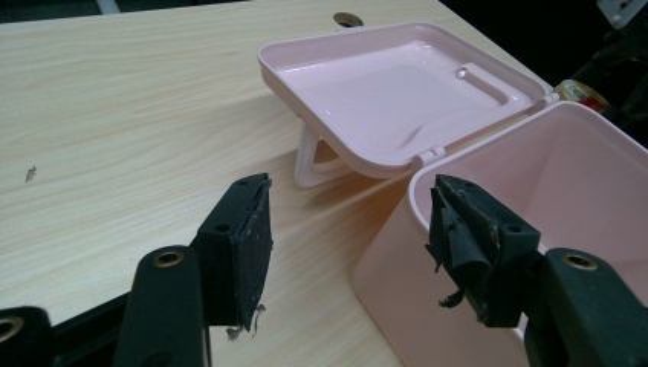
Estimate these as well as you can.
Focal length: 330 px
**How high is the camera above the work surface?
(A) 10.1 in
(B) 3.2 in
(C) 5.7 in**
A

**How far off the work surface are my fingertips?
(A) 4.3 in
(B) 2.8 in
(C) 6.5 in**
C

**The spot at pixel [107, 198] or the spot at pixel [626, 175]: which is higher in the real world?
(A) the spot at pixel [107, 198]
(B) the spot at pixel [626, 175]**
B

